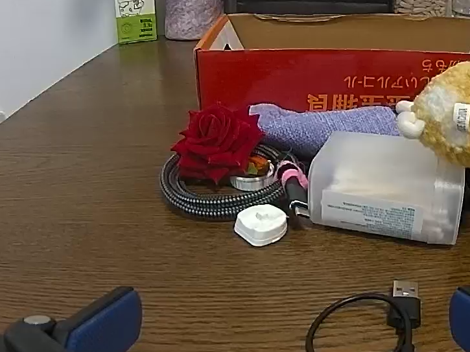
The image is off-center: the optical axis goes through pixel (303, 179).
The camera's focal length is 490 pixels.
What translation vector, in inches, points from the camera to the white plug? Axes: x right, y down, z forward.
(-0.8, 1.2, 10.3)
